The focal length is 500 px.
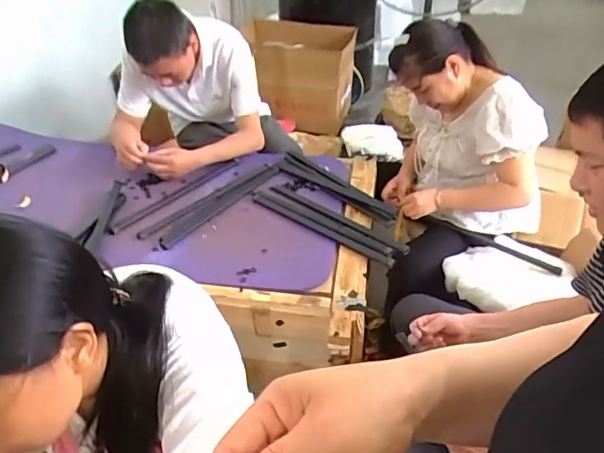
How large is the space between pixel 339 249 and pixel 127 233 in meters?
0.528

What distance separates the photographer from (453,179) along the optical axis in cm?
143.9

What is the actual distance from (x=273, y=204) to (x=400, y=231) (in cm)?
42.8

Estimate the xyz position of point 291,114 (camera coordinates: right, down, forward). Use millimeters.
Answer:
(-55, -596, 2636)

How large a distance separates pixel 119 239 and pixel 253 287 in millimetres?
387

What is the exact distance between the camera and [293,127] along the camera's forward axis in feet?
8.835

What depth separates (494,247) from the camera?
1.359 meters

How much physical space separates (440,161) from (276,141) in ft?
1.788

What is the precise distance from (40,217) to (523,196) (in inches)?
50.63

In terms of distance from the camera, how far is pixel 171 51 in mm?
1306

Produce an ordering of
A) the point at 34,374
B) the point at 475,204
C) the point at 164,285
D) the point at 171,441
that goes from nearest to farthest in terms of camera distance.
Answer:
the point at 34,374
the point at 171,441
the point at 164,285
the point at 475,204

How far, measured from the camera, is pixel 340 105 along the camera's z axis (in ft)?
9.520

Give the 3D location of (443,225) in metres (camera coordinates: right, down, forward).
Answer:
(0.405, -0.004, 1.406)

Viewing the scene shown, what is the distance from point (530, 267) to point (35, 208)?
1.346m

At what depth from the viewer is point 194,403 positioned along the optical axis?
51.9cm

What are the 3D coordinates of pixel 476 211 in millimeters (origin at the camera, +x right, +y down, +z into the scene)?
(487, -42, 1371)

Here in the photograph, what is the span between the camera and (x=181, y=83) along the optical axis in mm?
1592

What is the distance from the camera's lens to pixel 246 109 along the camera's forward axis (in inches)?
71.90

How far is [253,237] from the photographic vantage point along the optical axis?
1215mm

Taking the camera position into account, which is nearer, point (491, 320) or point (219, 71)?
point (491, 320)

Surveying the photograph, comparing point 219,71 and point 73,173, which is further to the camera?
point 219,71

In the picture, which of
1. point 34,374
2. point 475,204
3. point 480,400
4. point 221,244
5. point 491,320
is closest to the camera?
point 480,400

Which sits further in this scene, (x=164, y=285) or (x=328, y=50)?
(x=328, y=50)
